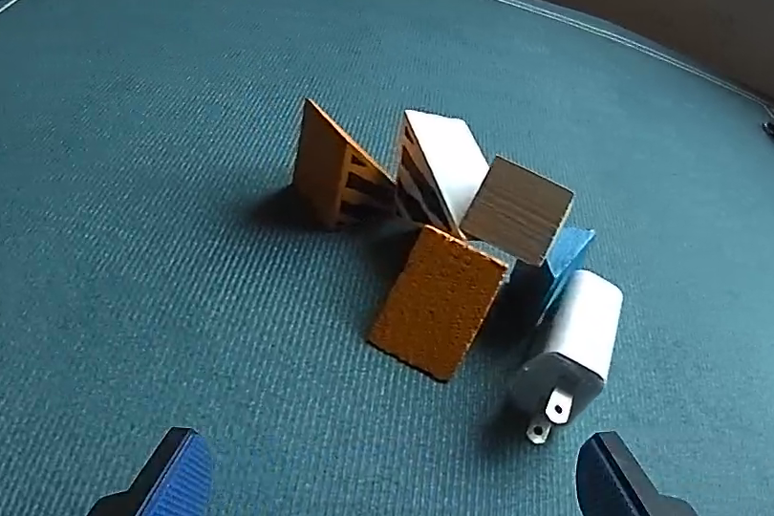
Starting your eye at the white plug charger located at [564, 358] in the image and moving it to the white wedge located at [438, 165], does your gaze move right or left? left
If the photo is revealed on screen with an upward wipe, which of the white wedge located at [438, 165] or the orange textured block located at [438, 300] shows up first? the orange textured block
Suppose you stand behind the camera facing the same way. Which shoulder, right or left, is the white plug charger located at [564, 358] closer to? right
To keep the wood-grain block located at [517, 213] in view, which half of the photo should you cover, the left or right? left
